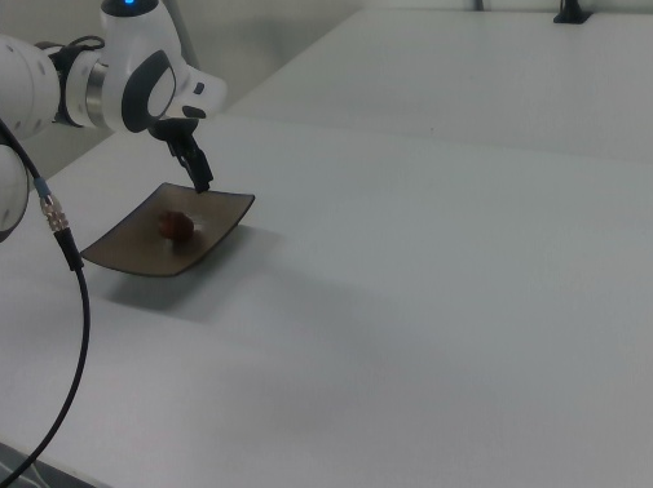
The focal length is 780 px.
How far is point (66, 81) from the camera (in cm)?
96.3
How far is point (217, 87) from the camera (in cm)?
111.6
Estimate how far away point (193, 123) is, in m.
1.161
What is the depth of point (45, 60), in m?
0.766
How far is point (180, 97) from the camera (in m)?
1.087
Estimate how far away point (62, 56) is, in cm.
97.8
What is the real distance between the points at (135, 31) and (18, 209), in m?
0.409
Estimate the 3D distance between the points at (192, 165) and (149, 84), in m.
0.211
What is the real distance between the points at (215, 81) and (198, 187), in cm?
19.6
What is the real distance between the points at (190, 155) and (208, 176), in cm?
4.9
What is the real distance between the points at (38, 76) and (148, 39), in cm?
26.0
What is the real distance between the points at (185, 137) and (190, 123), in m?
0.024
